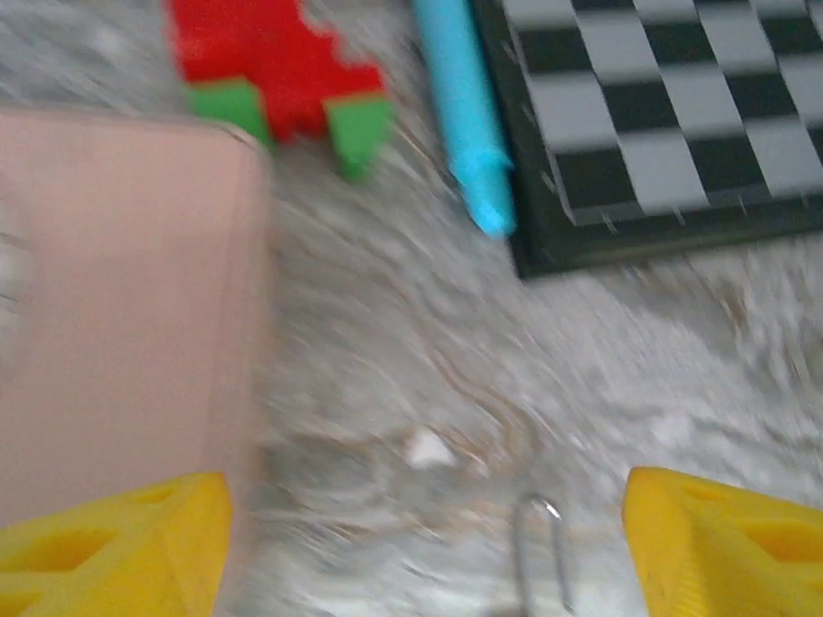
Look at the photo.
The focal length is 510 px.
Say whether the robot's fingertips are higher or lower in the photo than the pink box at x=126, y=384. lower
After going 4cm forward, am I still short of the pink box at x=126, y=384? yep
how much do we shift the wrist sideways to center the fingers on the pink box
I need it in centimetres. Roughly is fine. 9cm left
